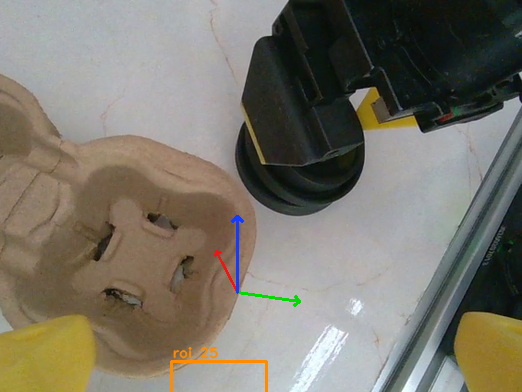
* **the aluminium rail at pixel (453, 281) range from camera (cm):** 28.2
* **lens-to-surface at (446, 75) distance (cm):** 13.8
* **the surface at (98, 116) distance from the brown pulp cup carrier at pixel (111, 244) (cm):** 10.0
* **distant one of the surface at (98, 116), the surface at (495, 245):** surface at (495, 245)
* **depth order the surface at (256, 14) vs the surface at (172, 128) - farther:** surface at (256, 14)
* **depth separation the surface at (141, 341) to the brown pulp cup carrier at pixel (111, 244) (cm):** 3.8
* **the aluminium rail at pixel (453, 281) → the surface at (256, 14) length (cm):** 27.6
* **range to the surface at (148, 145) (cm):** 18.7
